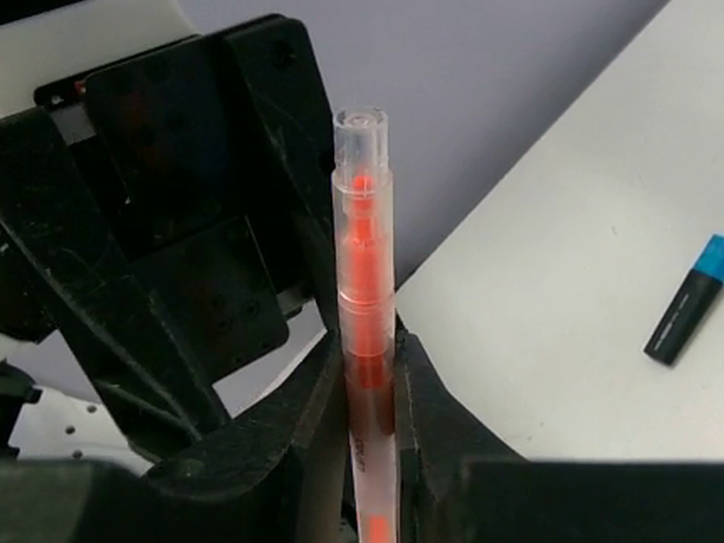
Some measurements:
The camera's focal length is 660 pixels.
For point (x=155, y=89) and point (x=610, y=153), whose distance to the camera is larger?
Point (x=610, y=153).

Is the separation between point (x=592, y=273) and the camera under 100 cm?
yes

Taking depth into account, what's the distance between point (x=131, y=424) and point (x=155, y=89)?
approx 9.6 cm

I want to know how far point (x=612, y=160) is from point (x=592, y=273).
About 12.4 cm.

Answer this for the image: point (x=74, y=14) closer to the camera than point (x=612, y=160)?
yes

